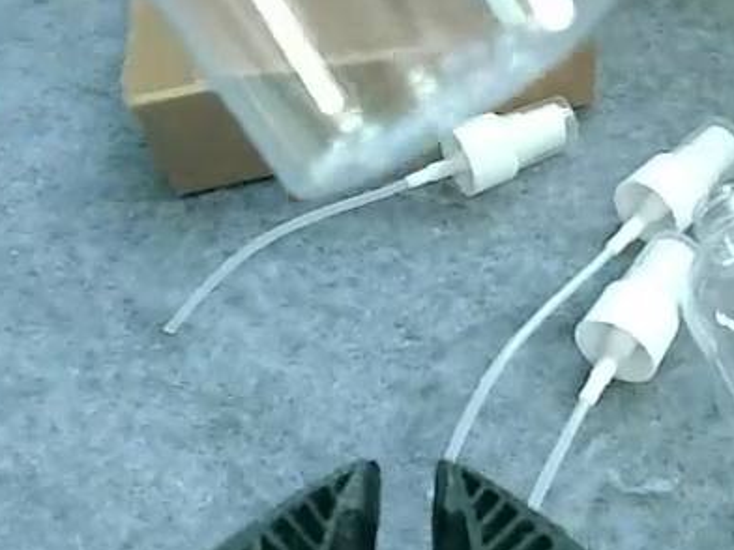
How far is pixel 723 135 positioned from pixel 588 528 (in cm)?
12.7

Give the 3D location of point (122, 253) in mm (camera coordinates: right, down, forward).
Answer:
(-81, -7, 292)

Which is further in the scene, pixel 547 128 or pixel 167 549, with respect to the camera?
pixel 547 128

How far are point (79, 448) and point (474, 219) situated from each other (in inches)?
5.31

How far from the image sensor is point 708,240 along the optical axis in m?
0.241

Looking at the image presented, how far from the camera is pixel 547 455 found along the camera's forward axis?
8.28 inches

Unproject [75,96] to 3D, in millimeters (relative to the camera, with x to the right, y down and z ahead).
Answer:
(-116, -71, 358)

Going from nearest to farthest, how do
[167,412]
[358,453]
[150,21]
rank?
[358,453] < [167,412] < [150,21]

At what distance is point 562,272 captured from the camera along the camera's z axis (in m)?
0.247

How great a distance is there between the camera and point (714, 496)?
0.635ft

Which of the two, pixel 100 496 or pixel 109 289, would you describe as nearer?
pixel 100 496

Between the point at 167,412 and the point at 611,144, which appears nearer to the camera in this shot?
the point at 167,412

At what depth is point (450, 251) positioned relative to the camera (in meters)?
0.262

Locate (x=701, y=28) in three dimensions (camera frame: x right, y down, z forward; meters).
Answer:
(0.123, -0.091, 0.307)

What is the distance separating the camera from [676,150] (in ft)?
0.808

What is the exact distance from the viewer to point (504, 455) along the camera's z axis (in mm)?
213

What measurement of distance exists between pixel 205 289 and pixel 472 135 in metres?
0.097

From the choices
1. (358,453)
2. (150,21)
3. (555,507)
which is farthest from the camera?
(150,21)

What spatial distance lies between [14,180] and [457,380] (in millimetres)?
195

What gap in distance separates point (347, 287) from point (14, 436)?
105 mm

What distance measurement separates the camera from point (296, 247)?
0.277 metres

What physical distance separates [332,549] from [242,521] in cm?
11.6

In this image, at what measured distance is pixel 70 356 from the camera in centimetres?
26.7
